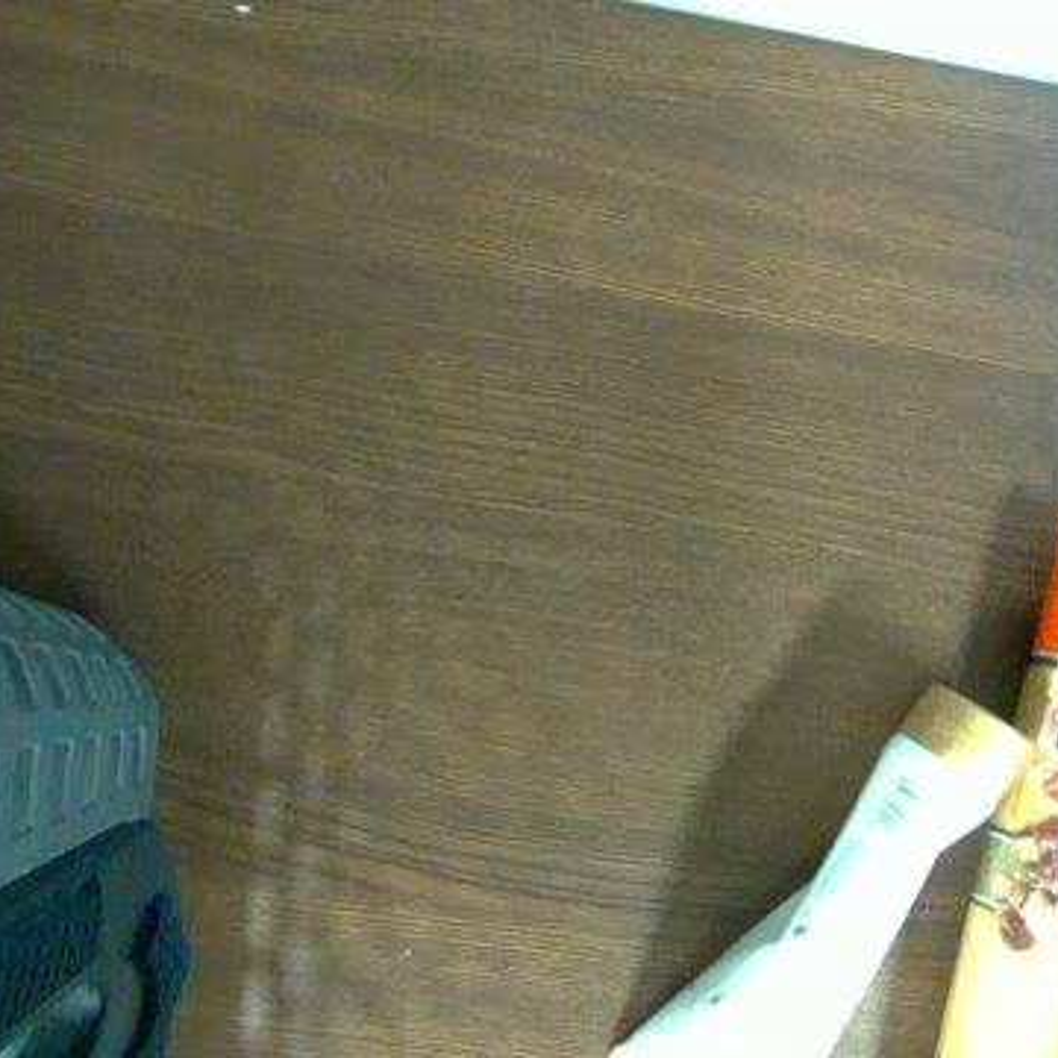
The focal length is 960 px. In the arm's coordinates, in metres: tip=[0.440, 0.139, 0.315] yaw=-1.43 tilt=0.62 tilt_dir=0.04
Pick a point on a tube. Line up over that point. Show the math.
Tube: at (771, 1000)
Spot straight below the gripper: (592, 724)
Error right in the image ≈ 0.073 m
Error up in the image ≈ -0.106 m
Image right, in the arm's axes = (cos(yaw), sin(yaw)) = (cos(-1.43), sin(-1.43)) = (0.140, -0.990)
Image up, in the arm's axes = (-sin(yaw), cos(yaw)) = (0.990, 0.140)
Move = error right * image right + error up * image up = 0.073 * (0.140, -0.990) + (-0.106) * (0.990, 0.140) = (-0.095, -0.087) m
New position = tip + move = (0.440, 0.139) + (-0.095, -0.087) = (0.345, 0.052) m
Distance to move = sqrt((-0.095)^2 + (-0.087)^2) = 0.129 m
Lined up to begin with (within 0.02 m)? 0.129 >= 0.02, so no
